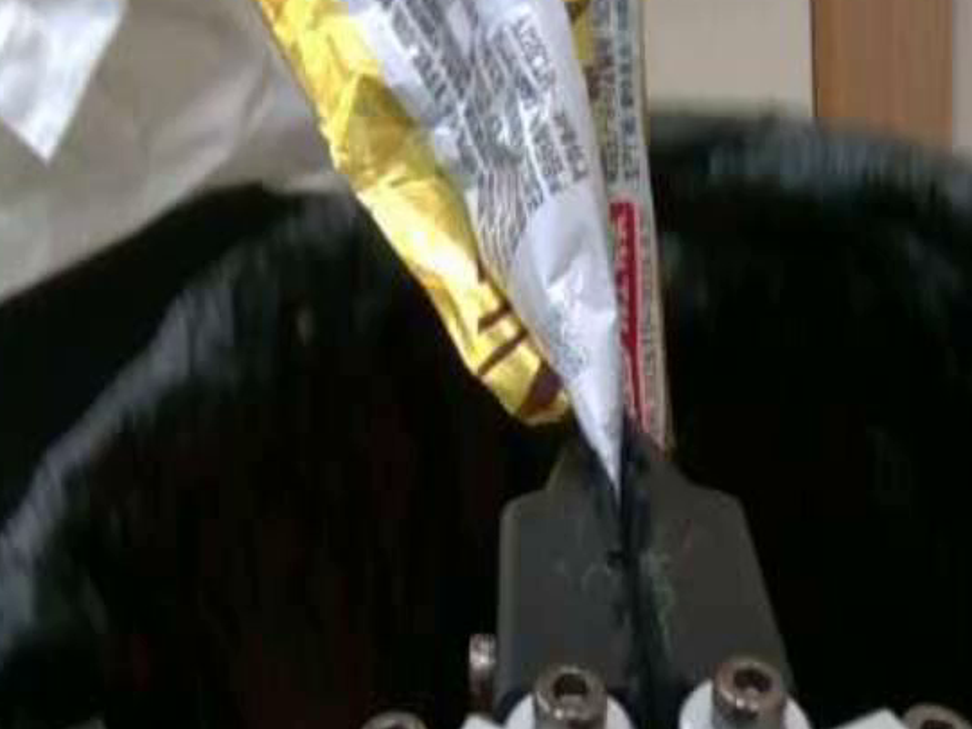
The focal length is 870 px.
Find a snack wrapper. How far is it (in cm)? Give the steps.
Position in the image: (423, 131)
Edge pixels: (349, 178), (577, 59)
Size in the image = sqrt((577 - 349)^2 + (178 - 59)^2) = 257 px
Real size: about 3.6 cm
Distance from the camera = focal length * real size / size in the image = 870 * 3.6 / 257 = 12.2 cm
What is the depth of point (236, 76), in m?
0.611
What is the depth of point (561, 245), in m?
0.123
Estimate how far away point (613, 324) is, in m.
0.125
